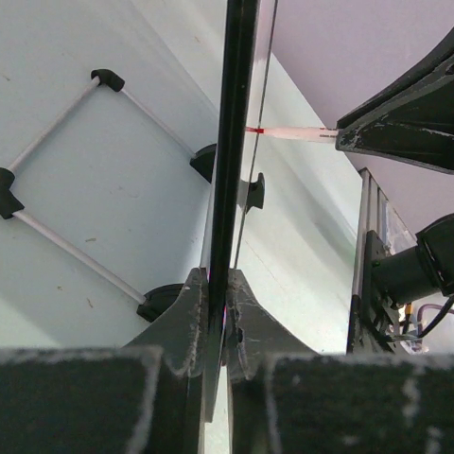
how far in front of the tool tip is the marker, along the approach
About 0.152 m along the axis.

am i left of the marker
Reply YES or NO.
YES

